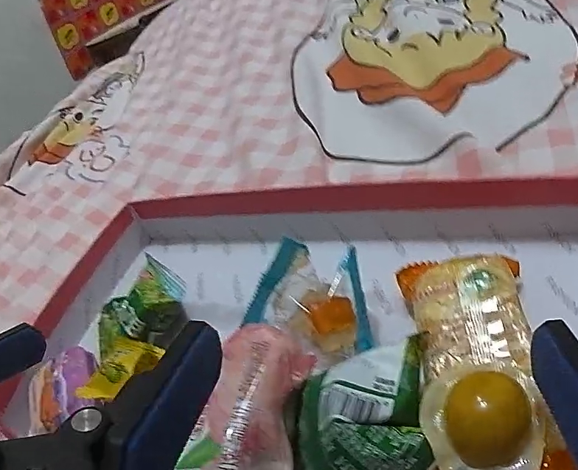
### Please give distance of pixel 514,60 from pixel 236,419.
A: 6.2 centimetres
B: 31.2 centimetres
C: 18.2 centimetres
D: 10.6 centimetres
B

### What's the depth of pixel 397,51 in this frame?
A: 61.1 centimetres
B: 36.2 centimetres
B

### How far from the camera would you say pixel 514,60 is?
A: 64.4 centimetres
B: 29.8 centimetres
B

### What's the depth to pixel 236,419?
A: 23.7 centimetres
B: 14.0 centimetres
B

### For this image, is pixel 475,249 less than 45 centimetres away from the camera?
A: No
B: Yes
B

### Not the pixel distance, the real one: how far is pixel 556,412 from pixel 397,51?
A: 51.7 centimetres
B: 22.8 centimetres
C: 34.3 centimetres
C

